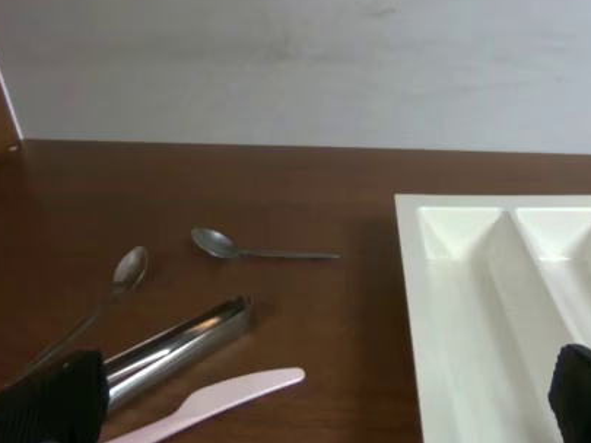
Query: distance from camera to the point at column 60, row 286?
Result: 41.6 cm
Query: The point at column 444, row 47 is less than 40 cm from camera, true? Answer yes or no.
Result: no
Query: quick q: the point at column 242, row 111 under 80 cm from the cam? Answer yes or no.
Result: yes
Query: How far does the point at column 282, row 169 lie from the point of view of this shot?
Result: 57.9 cm
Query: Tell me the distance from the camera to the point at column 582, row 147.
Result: 55.7 cm
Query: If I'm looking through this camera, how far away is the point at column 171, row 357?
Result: 32.0 cm
